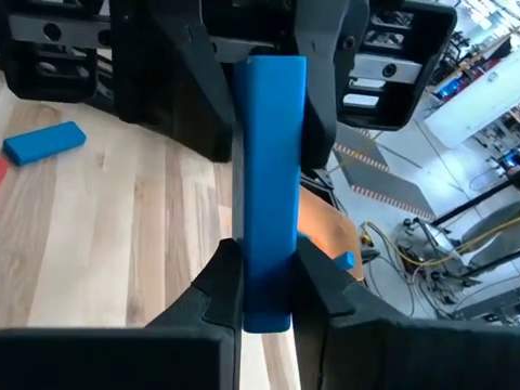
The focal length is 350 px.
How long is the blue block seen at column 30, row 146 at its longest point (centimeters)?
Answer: 9.3 cm.
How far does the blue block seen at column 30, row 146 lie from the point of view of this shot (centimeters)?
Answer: 38.5 cm.
